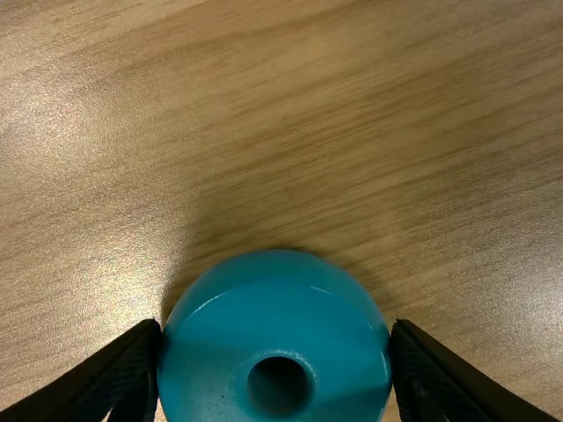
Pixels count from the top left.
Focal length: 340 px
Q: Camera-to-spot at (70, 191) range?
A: 9.4 centimetres
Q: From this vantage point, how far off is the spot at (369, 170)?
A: 9.5 centimetres
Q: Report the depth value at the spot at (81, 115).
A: 9.1 centimetres
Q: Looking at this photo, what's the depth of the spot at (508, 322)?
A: 10.5 centimetres
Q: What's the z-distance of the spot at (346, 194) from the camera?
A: 9.6 centimetres
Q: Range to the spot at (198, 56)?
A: 8.9 centimetres
